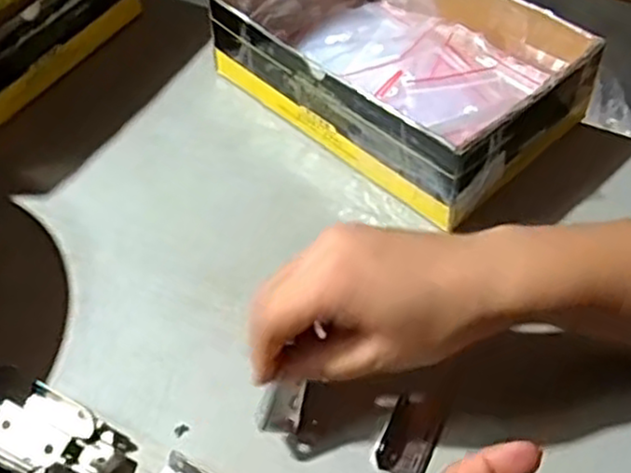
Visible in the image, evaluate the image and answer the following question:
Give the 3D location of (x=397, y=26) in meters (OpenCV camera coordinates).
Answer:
(0.068, -0.174, 0.594)

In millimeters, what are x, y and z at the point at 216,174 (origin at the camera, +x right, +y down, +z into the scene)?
(-68, -44, 521)

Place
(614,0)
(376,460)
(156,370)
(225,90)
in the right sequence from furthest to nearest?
(614,0) → (225,90) → (156,370) → (376,460)

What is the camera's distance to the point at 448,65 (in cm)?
54.1

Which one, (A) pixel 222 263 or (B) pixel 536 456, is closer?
(B) pixel 536 456

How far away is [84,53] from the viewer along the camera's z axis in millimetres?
609

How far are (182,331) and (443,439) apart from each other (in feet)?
0.523

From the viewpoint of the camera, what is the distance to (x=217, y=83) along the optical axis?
60.2 centimetres

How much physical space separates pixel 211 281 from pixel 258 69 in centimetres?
17.4

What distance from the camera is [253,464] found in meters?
0.392

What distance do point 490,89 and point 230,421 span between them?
29.3 cm

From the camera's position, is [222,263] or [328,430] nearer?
[328,430]

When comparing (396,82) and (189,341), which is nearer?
(189,341)

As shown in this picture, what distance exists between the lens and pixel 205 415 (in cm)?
41.2

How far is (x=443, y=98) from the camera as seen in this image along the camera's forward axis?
52.5cm

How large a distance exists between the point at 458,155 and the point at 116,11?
36.6cm

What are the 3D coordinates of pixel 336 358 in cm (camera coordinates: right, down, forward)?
(1.1, 5.6, 35.9)

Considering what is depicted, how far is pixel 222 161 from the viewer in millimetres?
531

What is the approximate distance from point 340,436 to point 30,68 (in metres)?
0.365

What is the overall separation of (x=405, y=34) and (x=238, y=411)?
12.90 inches

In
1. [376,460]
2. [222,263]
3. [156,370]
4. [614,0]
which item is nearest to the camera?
[376,460]

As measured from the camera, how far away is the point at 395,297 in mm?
334

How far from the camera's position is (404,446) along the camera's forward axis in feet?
1.289
